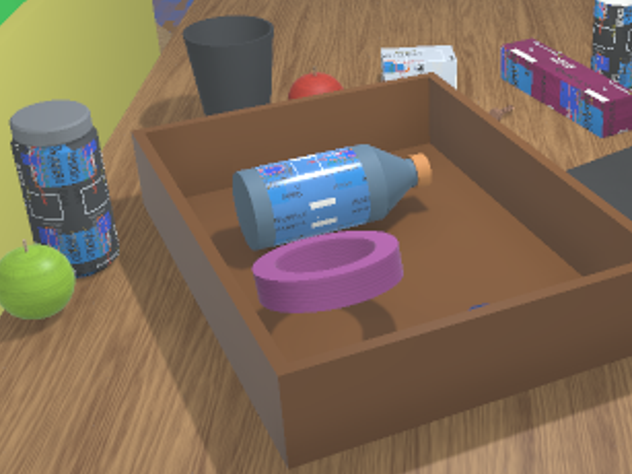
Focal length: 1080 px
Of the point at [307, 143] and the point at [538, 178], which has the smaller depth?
point at [538, 178]
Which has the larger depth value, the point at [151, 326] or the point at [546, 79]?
point at [546, 79]
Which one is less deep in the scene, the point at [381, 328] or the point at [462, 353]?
point at [462, 353]
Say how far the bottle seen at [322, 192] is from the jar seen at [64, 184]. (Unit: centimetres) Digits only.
20.3
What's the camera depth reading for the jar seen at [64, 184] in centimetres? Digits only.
87.5
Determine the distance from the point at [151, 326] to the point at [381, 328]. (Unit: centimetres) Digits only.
17.9
